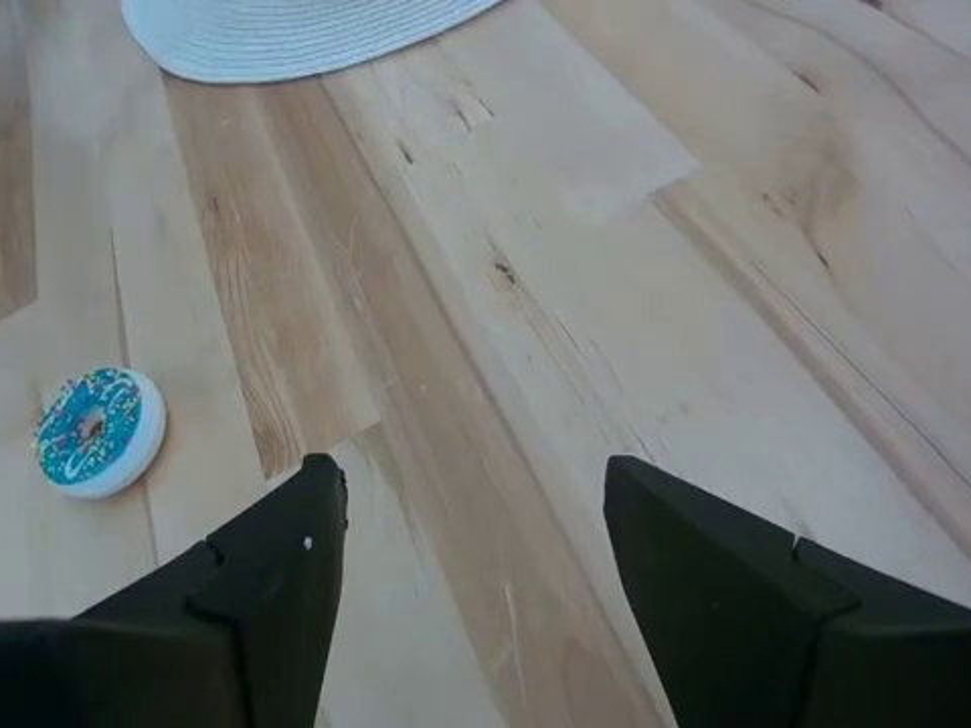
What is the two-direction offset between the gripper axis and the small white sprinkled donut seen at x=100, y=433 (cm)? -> It's 12.0 cm left and 4.5 cm down.
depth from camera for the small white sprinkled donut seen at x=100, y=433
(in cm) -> Maybe 22.8 cm.
